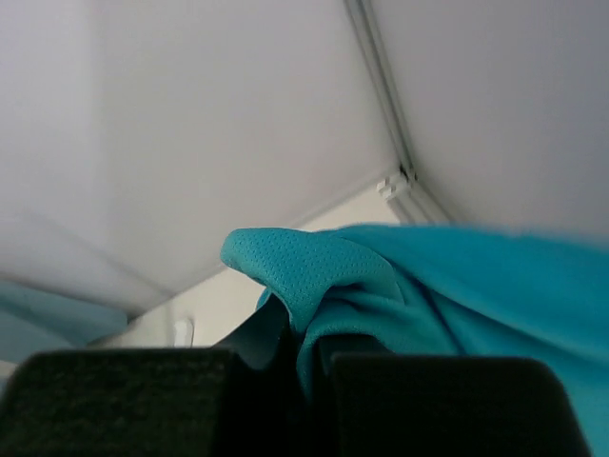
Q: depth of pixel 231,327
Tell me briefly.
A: Relative to the camera, pixel 231,327 sits at a depth of 0.763 m.
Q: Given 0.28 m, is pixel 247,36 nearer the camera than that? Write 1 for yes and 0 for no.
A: 0
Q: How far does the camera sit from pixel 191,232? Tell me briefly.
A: The depth of pixel 191,232 is 0.791 m.
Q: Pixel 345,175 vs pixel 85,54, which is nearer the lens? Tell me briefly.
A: Of pixel 85,54 and pixel 345,175, the one nearer the lens is pixel 85,54.
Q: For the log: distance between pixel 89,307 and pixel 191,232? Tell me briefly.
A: Measured point to point, pixel 89,307 and pixel 191,232 are 0.270 m apart.
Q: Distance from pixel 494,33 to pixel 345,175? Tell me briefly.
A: Measured in 3D, the distance from pixel 345,175 to pixel 494,33 is 0.493 m.
